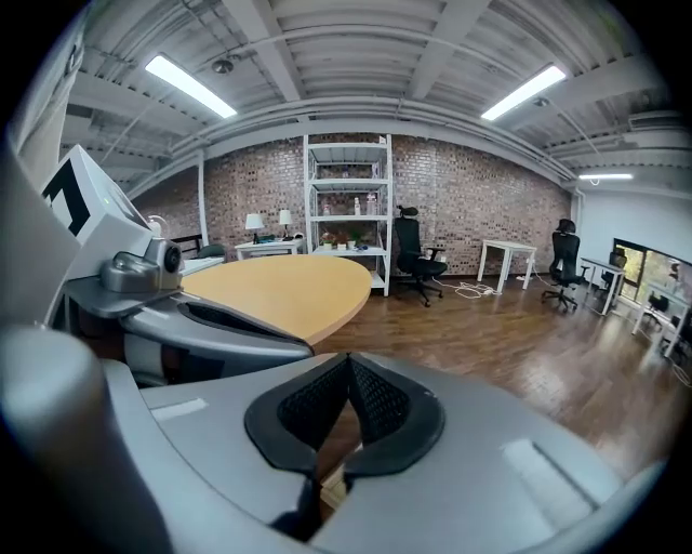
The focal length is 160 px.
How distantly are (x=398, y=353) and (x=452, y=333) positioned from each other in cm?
59.0

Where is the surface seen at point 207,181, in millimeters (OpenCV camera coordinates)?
(-2540, -1615, 2167)

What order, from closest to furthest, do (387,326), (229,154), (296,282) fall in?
(296,282) < (387,326) < (229,154)

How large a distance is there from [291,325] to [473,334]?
5.352 feet

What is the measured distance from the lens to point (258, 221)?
5.725 feet

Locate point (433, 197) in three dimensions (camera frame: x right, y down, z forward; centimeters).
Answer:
(133.3, -115.1, 226.6)

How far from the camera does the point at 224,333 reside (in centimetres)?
8.1

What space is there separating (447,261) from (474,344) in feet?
5.770

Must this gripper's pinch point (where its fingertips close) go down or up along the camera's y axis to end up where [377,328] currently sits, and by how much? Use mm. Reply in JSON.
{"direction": "down", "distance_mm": 478}

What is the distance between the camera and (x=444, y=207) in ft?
7.540

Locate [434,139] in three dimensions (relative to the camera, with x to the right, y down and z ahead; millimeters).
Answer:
(1354, -2074, 1971)

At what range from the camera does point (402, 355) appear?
1.099m

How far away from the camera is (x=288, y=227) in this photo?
2.438 meters

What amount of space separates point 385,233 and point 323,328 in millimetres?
2325

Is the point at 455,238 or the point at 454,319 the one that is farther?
the point at 455,238

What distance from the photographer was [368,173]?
2.200m

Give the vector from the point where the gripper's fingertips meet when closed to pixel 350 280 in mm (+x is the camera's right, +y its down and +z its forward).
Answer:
(17, -18, 462)

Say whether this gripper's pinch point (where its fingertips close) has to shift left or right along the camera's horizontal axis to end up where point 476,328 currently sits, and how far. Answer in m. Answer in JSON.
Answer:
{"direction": "right", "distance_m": 1.259}

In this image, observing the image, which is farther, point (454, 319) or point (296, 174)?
point (296, 174)

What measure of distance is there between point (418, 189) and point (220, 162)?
3.393 meters

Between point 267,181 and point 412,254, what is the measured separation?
2.403 meters

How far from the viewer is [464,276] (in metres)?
2.618

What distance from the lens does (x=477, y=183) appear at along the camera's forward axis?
7.042 ft

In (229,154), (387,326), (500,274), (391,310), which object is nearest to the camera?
(387,326)

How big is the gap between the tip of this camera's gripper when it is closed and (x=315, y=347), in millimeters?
1249

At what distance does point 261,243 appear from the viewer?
1.784 metres
